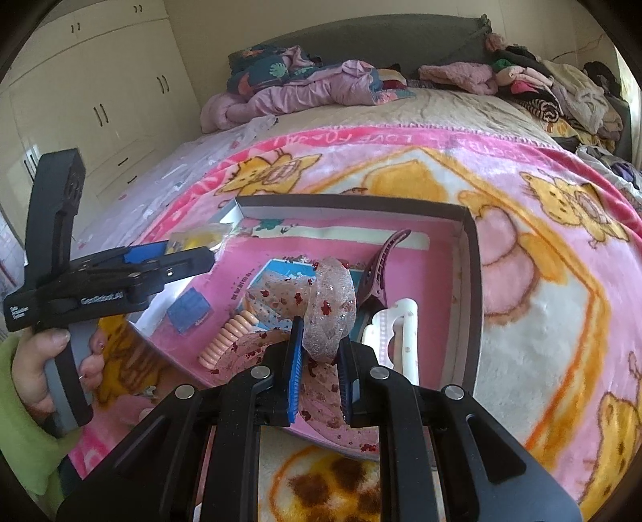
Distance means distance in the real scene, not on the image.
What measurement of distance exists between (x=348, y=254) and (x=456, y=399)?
196 millimetres

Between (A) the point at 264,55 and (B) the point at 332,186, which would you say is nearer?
(B) the point at 332,186

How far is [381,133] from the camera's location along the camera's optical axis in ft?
1.677

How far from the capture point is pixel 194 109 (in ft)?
6.973

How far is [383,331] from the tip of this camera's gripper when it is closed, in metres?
0.047

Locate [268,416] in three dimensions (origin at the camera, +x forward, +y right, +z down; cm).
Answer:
(6.4, -1.5, 4.7)

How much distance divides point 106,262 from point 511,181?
523mm

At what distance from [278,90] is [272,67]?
16.4 cm

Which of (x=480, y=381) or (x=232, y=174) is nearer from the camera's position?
(x=480, y=381)

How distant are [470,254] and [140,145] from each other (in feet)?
8.515

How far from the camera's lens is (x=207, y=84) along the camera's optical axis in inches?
76.54

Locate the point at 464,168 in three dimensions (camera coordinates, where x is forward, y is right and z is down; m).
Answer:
(0.337, 0.243, -0.159)

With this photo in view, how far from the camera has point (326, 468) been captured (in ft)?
0.383

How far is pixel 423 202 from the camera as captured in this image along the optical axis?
0.230 meters

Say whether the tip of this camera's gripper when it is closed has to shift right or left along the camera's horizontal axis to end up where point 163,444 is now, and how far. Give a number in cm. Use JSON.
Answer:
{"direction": "left", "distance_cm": 4.2}

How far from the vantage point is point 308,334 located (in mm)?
100

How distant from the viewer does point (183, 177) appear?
2.182 ft

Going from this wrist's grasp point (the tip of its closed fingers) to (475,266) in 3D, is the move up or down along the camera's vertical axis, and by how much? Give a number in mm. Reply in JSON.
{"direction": "up", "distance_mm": 35}

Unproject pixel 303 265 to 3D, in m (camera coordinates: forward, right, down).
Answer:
(0.252, -0.015, 0.001)

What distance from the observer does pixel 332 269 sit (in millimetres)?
112

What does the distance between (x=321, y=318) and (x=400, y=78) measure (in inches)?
69.55

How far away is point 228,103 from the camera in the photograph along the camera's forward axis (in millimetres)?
1174

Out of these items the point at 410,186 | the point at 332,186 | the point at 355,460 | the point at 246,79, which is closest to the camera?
the point at 355,460

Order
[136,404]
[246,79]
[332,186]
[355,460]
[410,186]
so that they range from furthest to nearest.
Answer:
[246,79]
[332,186]
[410,186]
[136,404]
[355,460]

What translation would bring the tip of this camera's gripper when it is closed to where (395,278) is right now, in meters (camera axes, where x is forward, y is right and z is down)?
(0.085, 0.068, -0.024)

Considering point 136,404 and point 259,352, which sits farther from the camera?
point 136,404

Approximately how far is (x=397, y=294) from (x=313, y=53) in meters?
2.011
